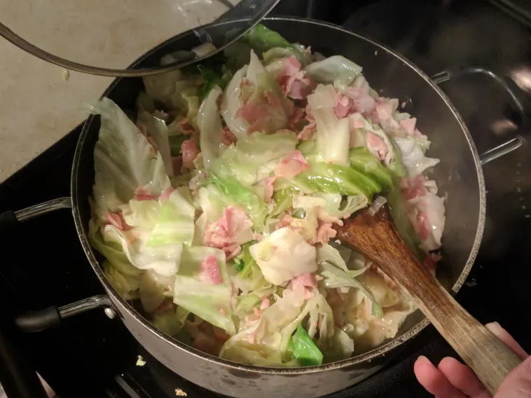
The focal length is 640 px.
- measured depth of the pot rim: 39 cm
- the wooden spoon at (429, 294) to the pink pork piece at (228, 231) dist: 15 cm
- estimated depth of the pink pork piece at (228, 231): 48 cm
- sensor-to-wooden spoon distance: 43 cm
- estimated depth of the spot at (237, 279): 48 cm
- viewer distance to the spot at (327, 192): 49 cm
- camera-to-spot at (223, 227) distance: 48 cm
